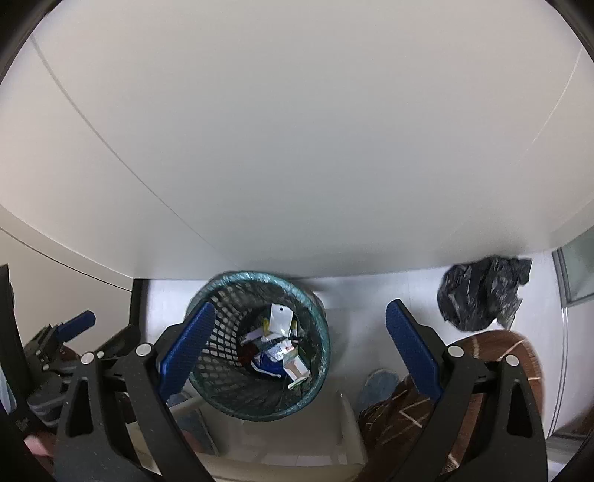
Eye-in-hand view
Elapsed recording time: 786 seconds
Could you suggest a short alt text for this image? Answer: A dark round wastebasket with some litter in it sits on a pale floor, with gripper fingers in the foreground.
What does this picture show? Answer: It shows a gripper with blue-tipped black fingers near a round wastebasket containing some litter, with a crumpled black plastic bag on the floor to the right.
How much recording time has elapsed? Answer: The elapsed recording time is 786 seconds.
camera to the bin located at <260, 276> distance pls Answer: Around 39.3 centimeters
Out of the point located at <280, 318> and the surface at <374, 160>, which one is the farther away? Answer: The point located at <280, 318>
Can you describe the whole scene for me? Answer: A wide-angle view looks down on a dark, woven-looking wastebasket holding a few scraps of litter, set on a pale floor against a plain white surface. A crumpled black plastic bag lies off to the right, and brown patterned fabric is near the bottom. Black gripper parts with blue tips reach in from the lower edge.
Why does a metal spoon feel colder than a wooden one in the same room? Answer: Metal conducts heat away from your hand faster than wood does, so it feels colder even at the same temperature.
